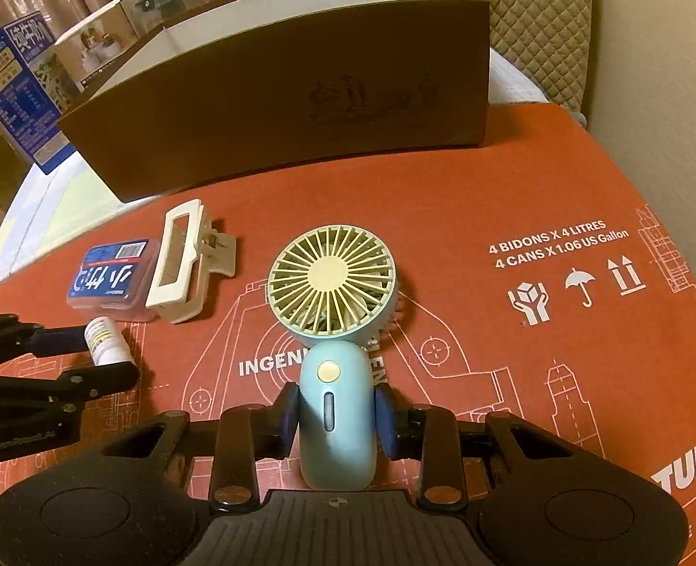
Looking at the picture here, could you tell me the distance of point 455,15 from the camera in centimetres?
16.2

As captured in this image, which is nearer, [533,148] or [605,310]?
[605,310]

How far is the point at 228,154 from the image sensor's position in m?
0.264

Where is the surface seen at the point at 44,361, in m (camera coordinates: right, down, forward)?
(-0.268, 0.064, 0.227)

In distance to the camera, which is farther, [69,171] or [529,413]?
[69,171]

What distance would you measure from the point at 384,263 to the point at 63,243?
1.216 ft

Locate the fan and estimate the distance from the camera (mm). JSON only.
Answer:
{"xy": [333, 329], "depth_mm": 146}

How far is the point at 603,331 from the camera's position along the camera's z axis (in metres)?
0.160

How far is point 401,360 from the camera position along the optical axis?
0.177 meters

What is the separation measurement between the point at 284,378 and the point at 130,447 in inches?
4.69

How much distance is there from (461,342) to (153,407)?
0.607 ft

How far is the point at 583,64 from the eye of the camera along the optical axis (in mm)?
563

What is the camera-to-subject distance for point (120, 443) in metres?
0.066

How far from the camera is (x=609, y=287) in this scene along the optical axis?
0.172 metres

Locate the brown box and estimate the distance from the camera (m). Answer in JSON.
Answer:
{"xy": [290, 99], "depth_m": 0.222}

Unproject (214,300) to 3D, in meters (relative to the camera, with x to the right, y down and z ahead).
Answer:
(-0.086, 0.011, 0.221)

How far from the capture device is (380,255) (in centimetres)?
15.5

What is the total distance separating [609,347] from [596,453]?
5.8 centimetres

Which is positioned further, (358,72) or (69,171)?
(69,171)
